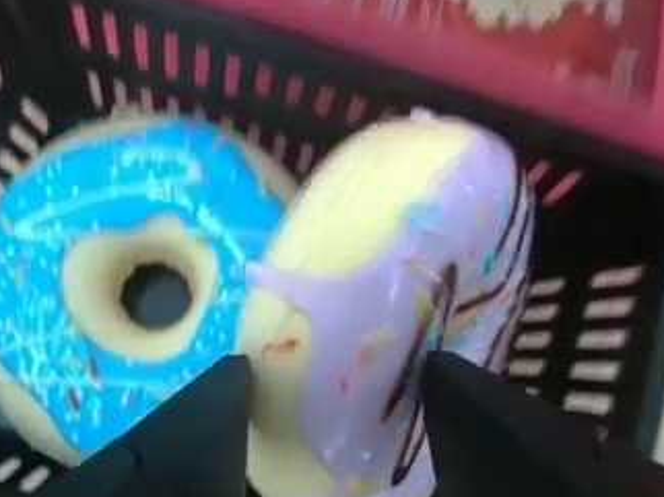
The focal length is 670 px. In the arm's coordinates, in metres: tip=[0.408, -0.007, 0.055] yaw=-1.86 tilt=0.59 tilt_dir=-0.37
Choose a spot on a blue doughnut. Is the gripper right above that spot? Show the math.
Blue doughnut: pixel (170, 168)
Where the gripper would land: (344, 383)
Gap right in the image ≈ -0.034 m
Gap up in the image ≈ 0.049 m
Image right, in the arm's axes = (cos(yaw), sin(yaw)) = (cos(-1.86), sin(-1.86)) = (-0.285, -0.958)
Image up, in the arm's axes = (-sin(yaw), cos(yaw)) = (0.958, -0.285)
Move = gap right × image right + gap up × image up = -0.034 × (-0.285, -0.958) + 0.049 × (0.958, -0.285) = (0.057, 0.019) m
Target = tip + move = (0.408, -0.007) + (0.057, 0.019) = (0.465, 0.012) m
Length of the move = √(0.057² + 0.019²) = 0.060 m
Lined up (within 0.02 m)? 0.060 ≥ 0.02, so no
